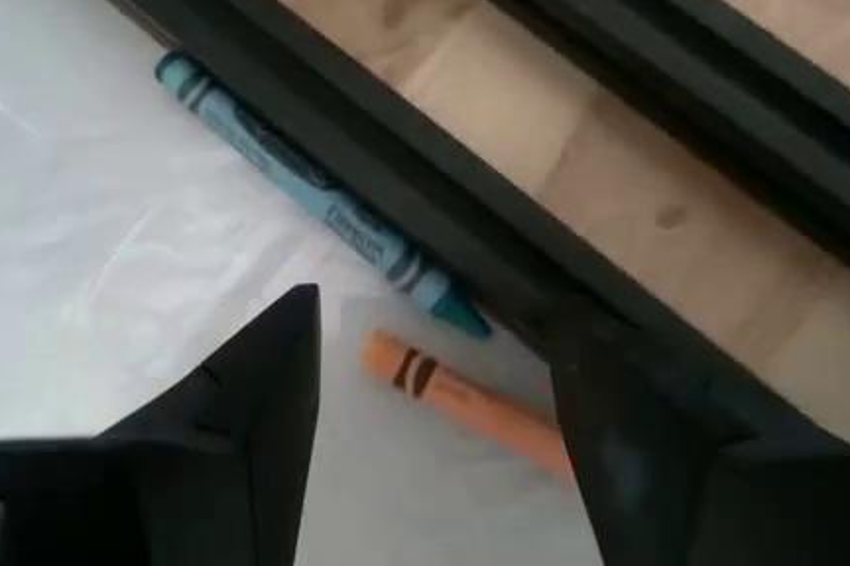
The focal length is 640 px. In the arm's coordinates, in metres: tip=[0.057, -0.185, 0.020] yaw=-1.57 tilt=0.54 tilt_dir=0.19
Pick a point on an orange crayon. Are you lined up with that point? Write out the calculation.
Orange crayon: at (461, 399)
Spot straight below the gripper: (442, 322)
Offset right in the picture: about 0.003 m
Offset up in the picture: about -0.016 m
Picture right, in the arm's axes = (cos(yaw), sin(yaw)) = (cos(-1.57), sin(-1.57)) = (0.001, -1.000)
Picture up, in the arm's axes = (-sin(yaw), cos(yaw)) = (1.000, 0.001)
Move = offset right * picture right + offset up * picture up = 0.003 * (0.001, -1.000) + (-0.016) * (1.000, 0.001) = (-0.016, -0.003) m
New position = tip + move = (0.057, -0.185) + (-0.016, -0.003) = (0.041, -0.188) m
Distance to move = sqrt((-0.016)^2 + (-0.003)^2) = 0.016 m
Lined up (within 0.02 m)? 0.016 < 0.02, so yes
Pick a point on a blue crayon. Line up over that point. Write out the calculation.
Blue crayon: at (315, 199)
Spot straight below the gripper: (442, 322)
Offset right in the picture: about -0.028 m
Offset up in the picture: about 0.026 m
Picture right, in the arm's axes = (cos(yaw), sin(yaw)) = (cos(-1.57), sin(-1.57)) = (0.001, -1.000)
Picture up, in the arm's axes = (-sin(yaw), cos(yaw)) = (1.000, 0.001)
Move = offset right * picture right + offset up * picture up = -0.028 * (0.001, -1.000) + 0.026 * (1.000, 0.001) = (0.026, 0.028) m
New position = tip + move = (0.057, -0.185) + (0.026, 0.028) = (0.083, -0.157) m
Distance to move = sqrt(0.026^2 + 0.028^2) = 0.038 m
Lined up to begin with (within 0.02 m)? 0.038 >= 0.02, so no
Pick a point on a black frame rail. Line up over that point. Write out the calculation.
Black frame rail: at (329, 52)
Spot straight below the gripper: (442, 322)
Offset right in the picture: about -0.023 m
Offset up in the picture: about 0.056 m
Picture right, in the arm's axes = (cos(yaw), sin(yaw)) = (cos(-1.57), sin(-1.57)) = (0.001, -1.000)
Picture up, in the arm's axes = (-sin(yaw), cos(yaw)) = (1.000, 0.001)
Move = offset right * picture right + offset up * picture up = -0.023 * (0.001, -1.000) + 0.056 * (1.000, 0.001) = (0.056, 0.023) m
New position = tip + move = (0.057, -0.185) + (0.056, 0.023) = (0.113, -0.162) m
Distance to move = sqrt(0.056^2 + 0.023^2) = 0.061 m
Lined up to begin with (within 0.02 m)? 0.061 >= 0.02, so no
